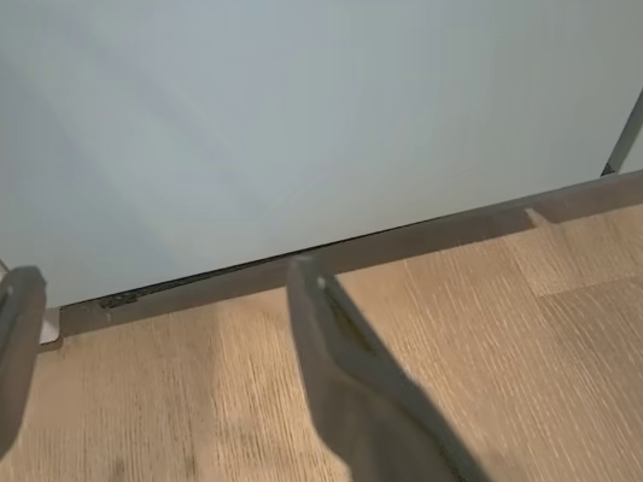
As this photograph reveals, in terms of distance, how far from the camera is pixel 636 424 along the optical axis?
0.462 meters

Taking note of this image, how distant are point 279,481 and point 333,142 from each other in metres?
0.245

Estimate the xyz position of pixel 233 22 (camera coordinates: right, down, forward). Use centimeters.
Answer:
(-3.9, -10.1, 26.5)

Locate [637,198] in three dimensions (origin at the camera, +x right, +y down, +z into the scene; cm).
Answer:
(26.0, -3.7, 56.9)

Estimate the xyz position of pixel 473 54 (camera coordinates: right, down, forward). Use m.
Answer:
(0.077, -0.098, 0.331)

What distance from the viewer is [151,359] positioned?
480mm

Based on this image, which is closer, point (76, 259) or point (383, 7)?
point (383, 7)

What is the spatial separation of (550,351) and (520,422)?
0.062m

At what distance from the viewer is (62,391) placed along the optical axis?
18.28 inches

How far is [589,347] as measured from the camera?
1.622 feet

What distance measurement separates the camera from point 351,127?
13.72 inches

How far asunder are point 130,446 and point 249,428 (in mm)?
93

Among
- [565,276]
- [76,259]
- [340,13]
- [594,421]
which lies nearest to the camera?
[340,13]

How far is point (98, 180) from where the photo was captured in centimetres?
32.0

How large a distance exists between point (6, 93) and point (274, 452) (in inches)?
12.47

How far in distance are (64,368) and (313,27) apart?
0.358m

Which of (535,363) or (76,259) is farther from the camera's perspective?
(535,363)

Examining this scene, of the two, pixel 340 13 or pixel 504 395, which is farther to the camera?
pixel 504 395

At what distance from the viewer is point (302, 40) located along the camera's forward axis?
11.27 inches

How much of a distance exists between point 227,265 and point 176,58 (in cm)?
19.2

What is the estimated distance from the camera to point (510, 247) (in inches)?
21.46

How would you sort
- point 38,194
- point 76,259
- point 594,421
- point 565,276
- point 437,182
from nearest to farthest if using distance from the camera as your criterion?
point 38,194 < point 76,259 < point 437,182 < point 594,421 < point 565,276

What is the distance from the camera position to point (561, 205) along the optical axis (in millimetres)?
568
